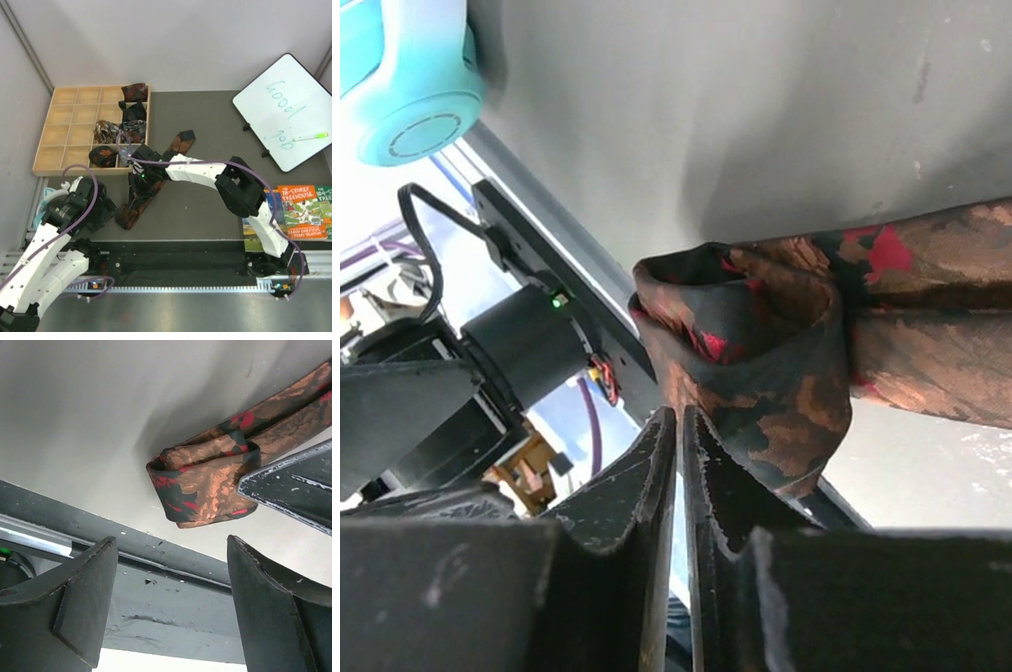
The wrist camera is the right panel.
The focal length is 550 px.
Along the tool's pointing axis, how far past the tip is the roll at (755, 351) in centimetres? Answer: approx. 0.6 centimetres
What lateral offset separates the roll at (755, 351) from the gripper's fingertips in centimetres? Answer: 1.9 centimetres to the right
